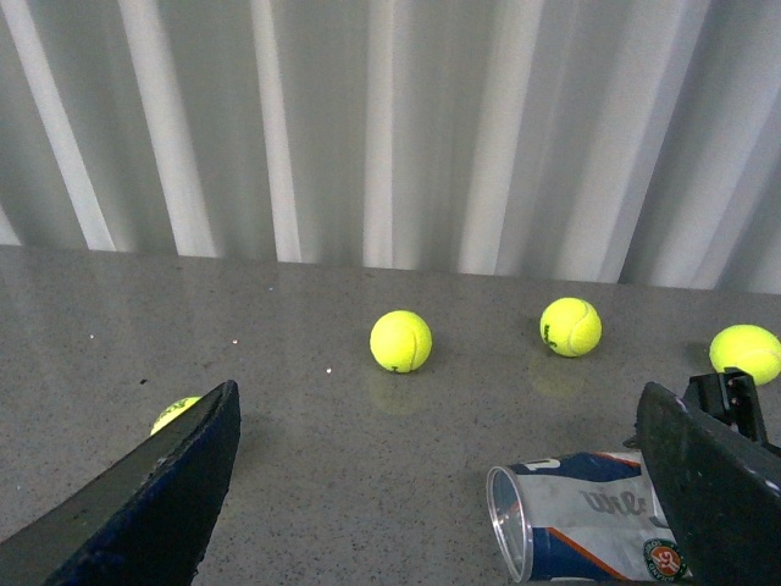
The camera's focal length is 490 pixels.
The lateral correction needed for the can @ [574, 531] is to the right.
To be level with the can @ [574, 531], the gripper must still advance 10.9 centimeters.
For pointing at the can @ [574, 531], the required shift in the wrist image is down.
